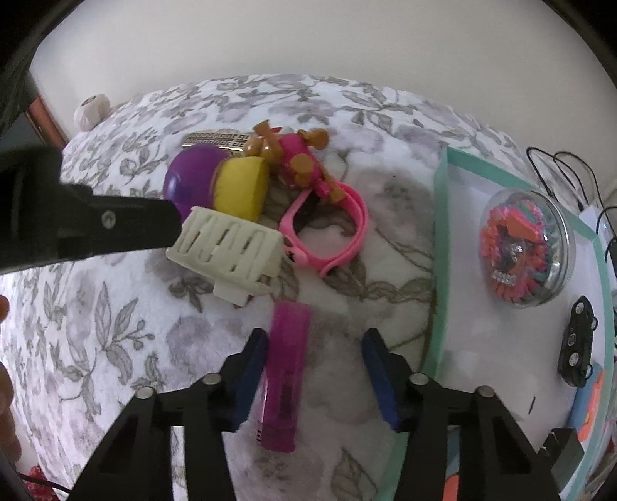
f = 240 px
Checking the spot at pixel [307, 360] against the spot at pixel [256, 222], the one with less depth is the spot at pixel [307, 360].
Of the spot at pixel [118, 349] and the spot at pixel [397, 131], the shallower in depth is the spot at pixel [118, 349].
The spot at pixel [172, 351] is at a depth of 12.4 cm.
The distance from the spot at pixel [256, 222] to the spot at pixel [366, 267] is 7.4 cm.
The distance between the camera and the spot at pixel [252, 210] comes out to 12.6 cm.
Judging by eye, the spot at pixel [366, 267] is 13.9 cm from the camera.
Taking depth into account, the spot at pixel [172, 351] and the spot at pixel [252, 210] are 10.0 cm apart.
